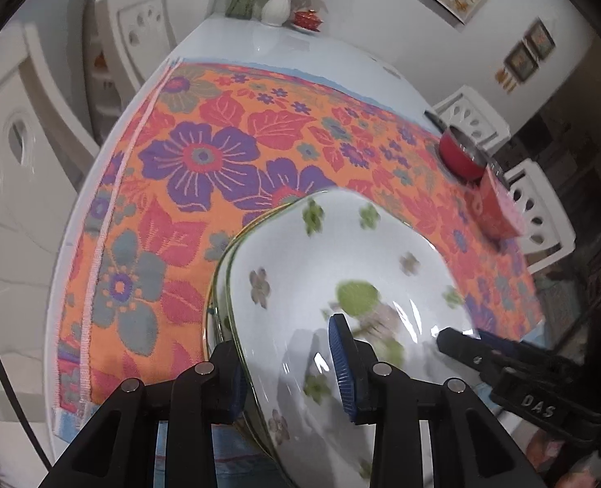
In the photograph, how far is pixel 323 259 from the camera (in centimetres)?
15.6

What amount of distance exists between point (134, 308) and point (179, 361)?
1.71 inches

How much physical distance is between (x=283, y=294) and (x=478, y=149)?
0.545m

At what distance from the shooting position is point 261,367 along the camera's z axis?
8.8 centimetres

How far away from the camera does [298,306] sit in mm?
134

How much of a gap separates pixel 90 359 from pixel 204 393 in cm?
10.2

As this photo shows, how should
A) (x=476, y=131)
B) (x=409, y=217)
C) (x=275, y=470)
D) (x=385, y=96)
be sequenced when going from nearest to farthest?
(x=275, y=470)
(x=409, y=217)
(x=385, y=96)
(x=476, y=131)

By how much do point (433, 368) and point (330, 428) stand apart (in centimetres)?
9.7

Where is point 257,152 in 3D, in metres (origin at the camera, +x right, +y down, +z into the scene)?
(-0.042, -0.091, 0.236)

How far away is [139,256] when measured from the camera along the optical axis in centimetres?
14.5

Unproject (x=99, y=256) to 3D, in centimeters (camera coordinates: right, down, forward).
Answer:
(-13.8, 0.7, 13.2)

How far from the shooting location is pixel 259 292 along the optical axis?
111 millimetres

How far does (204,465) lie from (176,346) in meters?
0.106

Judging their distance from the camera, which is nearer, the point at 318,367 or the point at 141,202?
the point at 318,367

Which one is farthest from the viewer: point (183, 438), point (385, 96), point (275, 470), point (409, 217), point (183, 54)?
point (385, 96)

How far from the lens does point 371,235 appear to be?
0.586 ft

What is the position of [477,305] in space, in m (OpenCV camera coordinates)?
(0.231, 0.076, 0.261)

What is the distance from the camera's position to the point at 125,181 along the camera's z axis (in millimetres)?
164

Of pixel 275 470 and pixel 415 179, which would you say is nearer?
pixel 275 470

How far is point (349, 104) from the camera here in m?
0.382

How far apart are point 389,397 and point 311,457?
5.0cm

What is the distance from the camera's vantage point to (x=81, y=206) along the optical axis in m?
0.148

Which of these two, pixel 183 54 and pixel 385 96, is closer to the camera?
pixel 183 54
